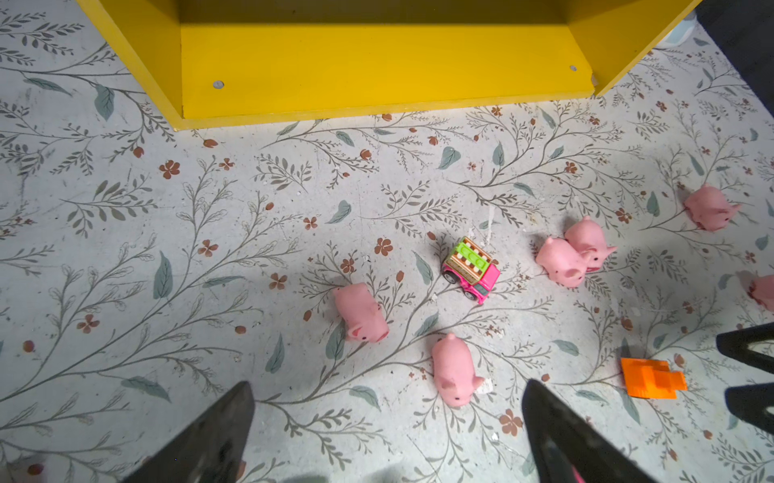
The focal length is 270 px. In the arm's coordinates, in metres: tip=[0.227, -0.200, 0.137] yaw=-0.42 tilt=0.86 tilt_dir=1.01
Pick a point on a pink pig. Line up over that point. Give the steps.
Pink pig: pixel (454, 370)
Spot straight below the gripper: (360, 377)
Offset right in the picture ≈ 0.067 m
Offset up in the picture ≈ 0.005 m
Picture right, in the arm's axes = (cos(yaw), sin(yaw)) = (cos(-0.42), sin(-0.42)) = (0.913, -0.408)
Picture up, in the arm's axes = (-sin(yaw), cos(yaw)) = (0.408, 0.913)
Move = offset right × picture right + offset up × picture up = 0.067 × (0.913, -0.408) + 0.005 × (0.408, 0.913) = (0.063, -0.023) m
Target = tip + move = (0.227, -0.200) + (0.063, -0.023) = (0.290, -0.223) m
Length of the move = √(0.063² + (-0.023)²) = 0.067 m
Lined up already (within 0.02 m)? 0.067 ≥ 0.02, so no
